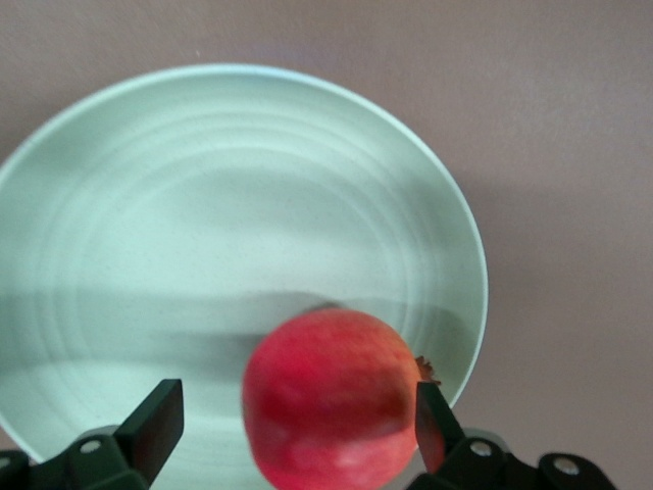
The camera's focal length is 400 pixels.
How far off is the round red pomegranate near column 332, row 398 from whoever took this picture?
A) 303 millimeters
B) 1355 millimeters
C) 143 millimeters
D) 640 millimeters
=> C)
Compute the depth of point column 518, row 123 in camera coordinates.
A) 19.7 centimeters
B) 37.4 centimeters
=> A)
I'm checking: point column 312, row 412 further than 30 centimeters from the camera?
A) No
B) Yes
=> A)
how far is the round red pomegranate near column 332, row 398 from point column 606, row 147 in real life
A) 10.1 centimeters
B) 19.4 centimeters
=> B)
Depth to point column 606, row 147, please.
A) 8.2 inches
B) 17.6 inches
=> A)
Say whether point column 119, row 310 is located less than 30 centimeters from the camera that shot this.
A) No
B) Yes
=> B)
